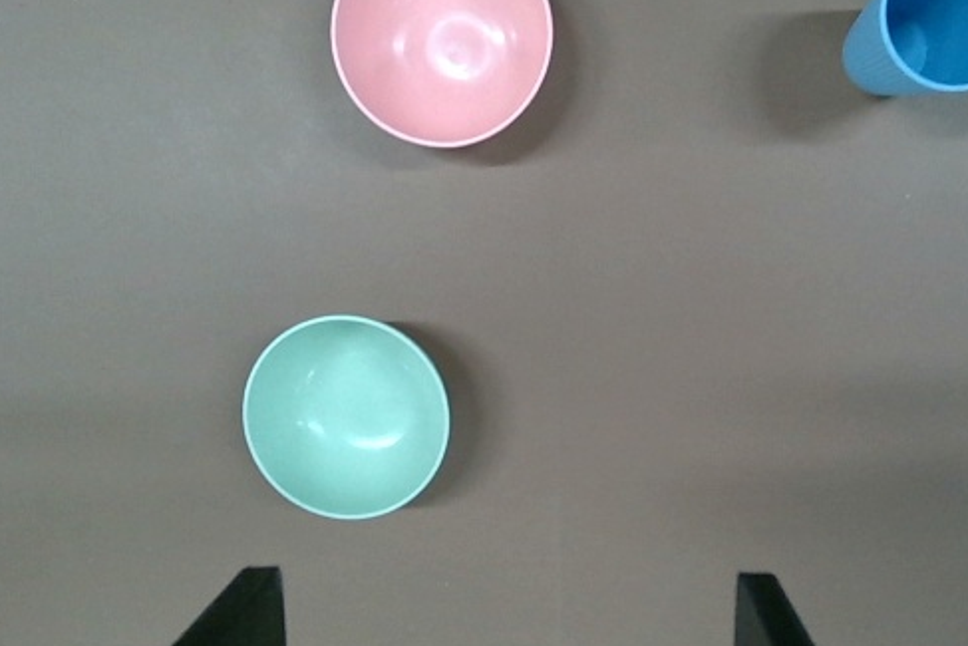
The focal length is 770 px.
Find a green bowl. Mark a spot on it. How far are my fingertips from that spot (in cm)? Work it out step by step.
Where the fingertips would meet: pixel (516, 589), depth ≈ 16.4 cm
Green bowl: pixel (344, 396), depth ≈ 53.9 cm
Ahead = object depth - fingertip depth = 53.9 - 16.4 = 37.5 cm
Right of the fingertips ≈ -14.5 cm
Down from the fingertips ≈ 0.2 cm
Distance = √(ahead² + right² + down²) = √(37.5² + (-14.5)² + 0.2²) = 40.2 cm
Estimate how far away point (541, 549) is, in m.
0.558
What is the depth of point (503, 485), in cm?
55.4
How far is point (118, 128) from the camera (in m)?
0.533
